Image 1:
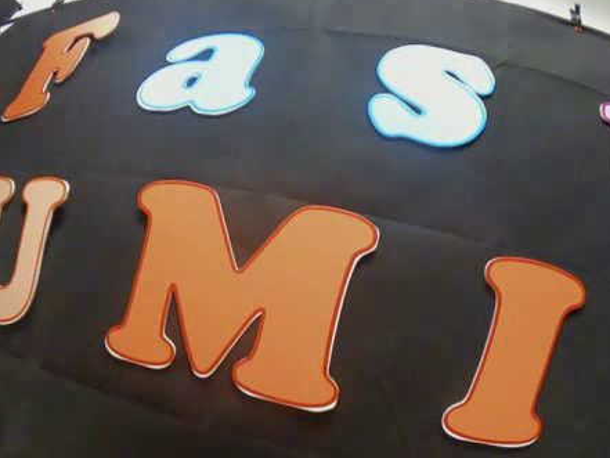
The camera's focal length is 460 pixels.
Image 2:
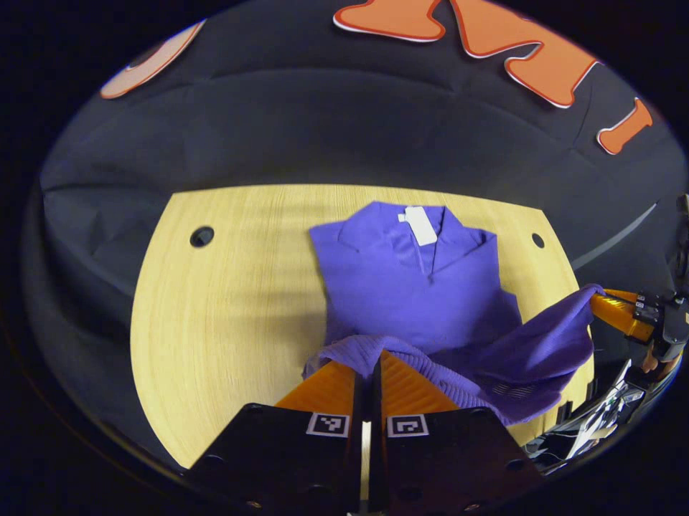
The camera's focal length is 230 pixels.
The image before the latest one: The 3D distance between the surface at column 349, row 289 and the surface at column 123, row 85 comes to 0.25 m.
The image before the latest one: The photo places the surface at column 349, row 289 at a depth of 0.23 m.
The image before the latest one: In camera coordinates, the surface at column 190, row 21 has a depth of 0.34 m.
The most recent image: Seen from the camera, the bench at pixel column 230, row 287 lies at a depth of 0.36 m.
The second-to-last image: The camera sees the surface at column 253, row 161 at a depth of 0.27 m.
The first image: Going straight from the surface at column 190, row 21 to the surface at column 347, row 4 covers 0.13 m.
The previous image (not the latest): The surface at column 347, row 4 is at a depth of 0.33 m.
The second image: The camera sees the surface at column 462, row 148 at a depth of 0.34 m.
